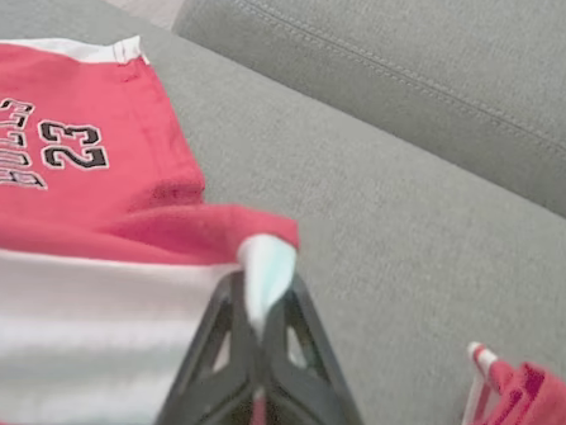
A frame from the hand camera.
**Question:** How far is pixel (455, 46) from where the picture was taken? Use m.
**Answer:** 0.506

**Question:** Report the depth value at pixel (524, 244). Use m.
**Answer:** 0.361

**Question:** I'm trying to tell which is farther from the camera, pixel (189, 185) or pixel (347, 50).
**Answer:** pixel (347, 50)

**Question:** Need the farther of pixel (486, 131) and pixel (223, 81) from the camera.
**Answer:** pixel (486, 131)

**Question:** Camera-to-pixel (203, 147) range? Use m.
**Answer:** 0.344

